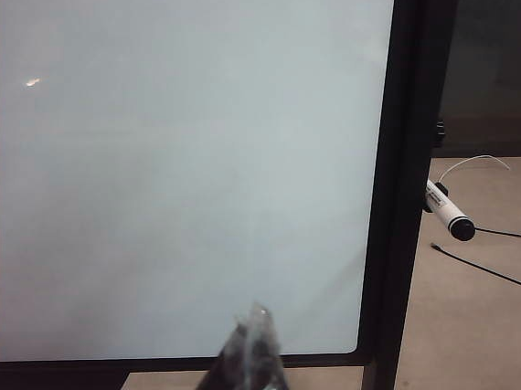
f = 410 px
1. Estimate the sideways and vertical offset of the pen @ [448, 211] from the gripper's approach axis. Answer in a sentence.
It's 11.5 centimeters to the right and 9.2 centimeters down.
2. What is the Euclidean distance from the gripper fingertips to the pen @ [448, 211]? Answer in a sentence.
The pen @ [448, 211] is 22.4 centimeters away.
